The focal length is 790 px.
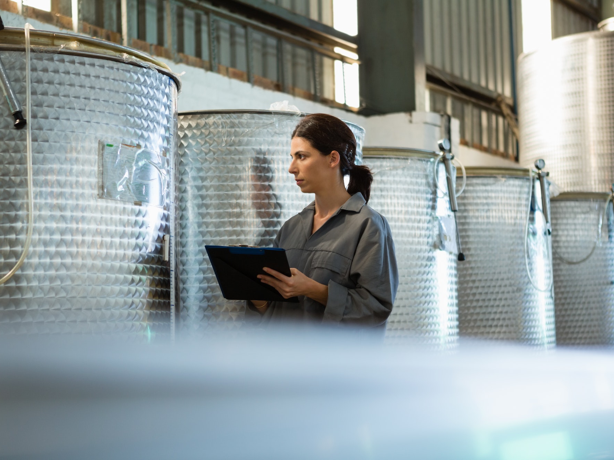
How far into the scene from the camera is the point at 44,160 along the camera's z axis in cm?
226

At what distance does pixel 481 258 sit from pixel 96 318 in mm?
3053

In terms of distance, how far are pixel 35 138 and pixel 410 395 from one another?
1276 millimetres

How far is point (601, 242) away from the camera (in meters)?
6.06

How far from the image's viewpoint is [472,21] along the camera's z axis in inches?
440

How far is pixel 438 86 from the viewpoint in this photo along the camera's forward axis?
10.2m

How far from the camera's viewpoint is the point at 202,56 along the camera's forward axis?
23.1ft

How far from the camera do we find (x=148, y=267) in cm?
251

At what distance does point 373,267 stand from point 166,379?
73 centimetres

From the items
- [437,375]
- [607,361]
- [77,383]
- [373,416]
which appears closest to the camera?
[373,416]

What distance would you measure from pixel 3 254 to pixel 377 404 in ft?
3.65

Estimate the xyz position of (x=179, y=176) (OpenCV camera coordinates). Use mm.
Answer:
(-491, -206, 3035)

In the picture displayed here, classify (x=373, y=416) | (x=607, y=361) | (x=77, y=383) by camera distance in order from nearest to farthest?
1. (x=373, y=416)
2. (x=77, y=383)
3. (x=607, y=361)

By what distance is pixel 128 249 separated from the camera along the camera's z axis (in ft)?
7.98

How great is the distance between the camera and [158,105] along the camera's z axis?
259 centimetres

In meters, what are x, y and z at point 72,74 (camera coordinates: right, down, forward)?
(-0.69, -0.46, 2.33)

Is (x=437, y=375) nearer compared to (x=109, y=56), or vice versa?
(x=109, y=56)

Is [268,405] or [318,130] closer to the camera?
[268,405]

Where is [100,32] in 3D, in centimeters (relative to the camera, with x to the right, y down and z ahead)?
(-154, -148, 590)

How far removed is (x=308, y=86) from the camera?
8298mm

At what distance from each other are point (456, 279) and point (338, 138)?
2053 millimetres

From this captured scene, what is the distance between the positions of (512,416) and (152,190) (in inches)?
51.9

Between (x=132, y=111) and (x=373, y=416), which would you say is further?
(x=132, y=111)
